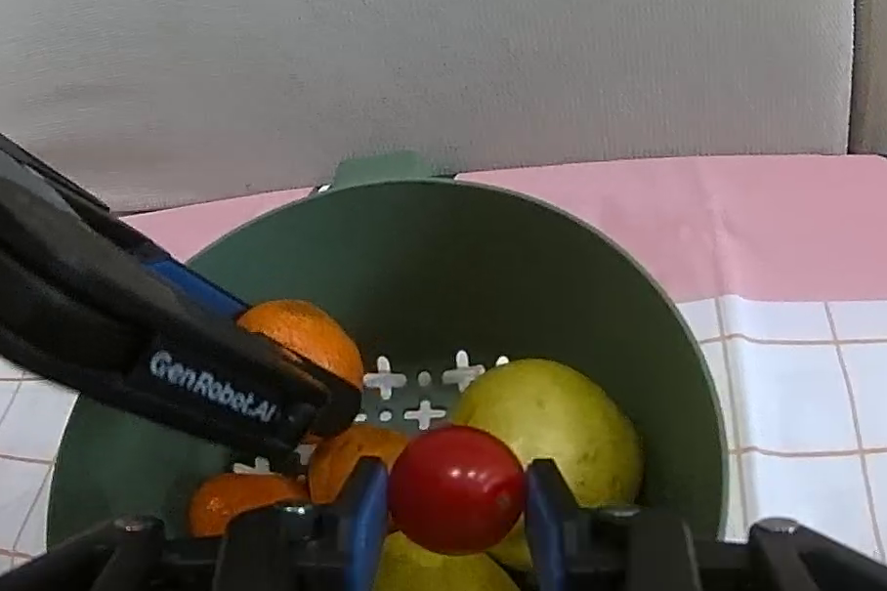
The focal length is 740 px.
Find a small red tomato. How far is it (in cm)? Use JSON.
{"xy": [457, 490], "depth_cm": 13.1}
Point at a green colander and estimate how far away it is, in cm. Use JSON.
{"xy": [499, 251], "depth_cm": 23.7}
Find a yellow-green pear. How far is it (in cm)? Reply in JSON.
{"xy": [558, 417], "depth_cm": 19.2}
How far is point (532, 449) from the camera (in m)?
0.188
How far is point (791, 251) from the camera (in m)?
0.289
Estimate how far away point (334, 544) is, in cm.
10.0
